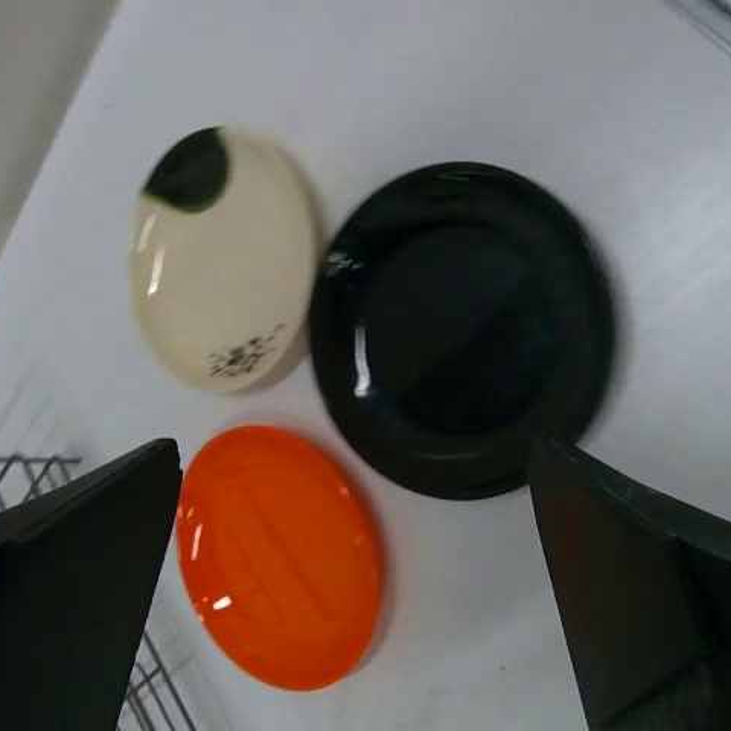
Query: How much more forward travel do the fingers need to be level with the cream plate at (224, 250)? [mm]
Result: 203 mm
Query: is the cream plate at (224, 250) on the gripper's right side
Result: No
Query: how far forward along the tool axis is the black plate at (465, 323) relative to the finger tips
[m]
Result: 0.114 m
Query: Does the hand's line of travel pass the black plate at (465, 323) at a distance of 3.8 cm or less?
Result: No
